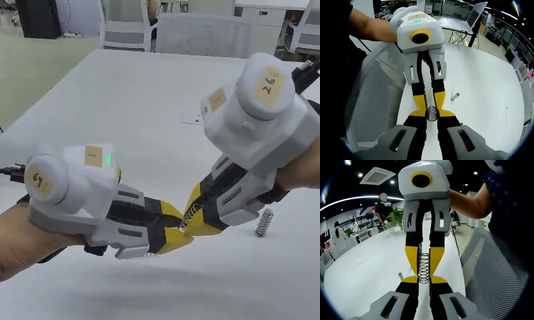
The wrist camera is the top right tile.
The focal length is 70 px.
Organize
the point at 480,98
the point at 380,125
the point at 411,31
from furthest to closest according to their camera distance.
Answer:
the point at 480,98
the point at 380,125
the point at 411,31

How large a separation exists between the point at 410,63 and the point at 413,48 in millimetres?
30

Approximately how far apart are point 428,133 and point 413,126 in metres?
0.181

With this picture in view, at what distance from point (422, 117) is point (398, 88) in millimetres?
251

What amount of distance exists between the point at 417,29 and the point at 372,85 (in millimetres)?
210

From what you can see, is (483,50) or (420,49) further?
(483,50)

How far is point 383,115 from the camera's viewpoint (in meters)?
0.186

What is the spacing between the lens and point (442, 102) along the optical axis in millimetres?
122

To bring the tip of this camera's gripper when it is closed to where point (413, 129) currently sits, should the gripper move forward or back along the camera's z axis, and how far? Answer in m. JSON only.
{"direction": "back", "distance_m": 0.071}

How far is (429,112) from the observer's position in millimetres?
111

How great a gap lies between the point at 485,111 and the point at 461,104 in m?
0.133

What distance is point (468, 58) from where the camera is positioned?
1.264 ft

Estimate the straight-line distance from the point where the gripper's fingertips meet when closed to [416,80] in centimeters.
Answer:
6.5

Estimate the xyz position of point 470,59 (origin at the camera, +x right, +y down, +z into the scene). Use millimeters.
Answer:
(253, -122, 378)

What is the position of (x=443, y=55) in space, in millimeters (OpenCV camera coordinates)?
(26, -44, 126)

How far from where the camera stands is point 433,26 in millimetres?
67

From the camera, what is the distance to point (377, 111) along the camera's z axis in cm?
17.0

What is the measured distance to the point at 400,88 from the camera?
1.022ft

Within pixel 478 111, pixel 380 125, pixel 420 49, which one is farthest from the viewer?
pixel 478 111

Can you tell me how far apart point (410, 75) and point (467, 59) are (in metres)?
0.389

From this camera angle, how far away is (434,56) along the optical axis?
0.413 ft

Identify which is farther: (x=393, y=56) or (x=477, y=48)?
(x=477, y=48)

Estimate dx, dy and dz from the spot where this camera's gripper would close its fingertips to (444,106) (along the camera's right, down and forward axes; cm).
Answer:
(4.9, 3.5, 11.3)

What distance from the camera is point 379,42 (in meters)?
0.179

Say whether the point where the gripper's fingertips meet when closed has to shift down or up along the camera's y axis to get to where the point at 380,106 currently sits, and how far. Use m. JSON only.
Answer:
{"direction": "down", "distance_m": 0.032}

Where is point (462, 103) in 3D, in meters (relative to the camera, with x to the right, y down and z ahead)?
(0.128, 0.092, 0.243)

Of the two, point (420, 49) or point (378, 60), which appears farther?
point (378, 60)
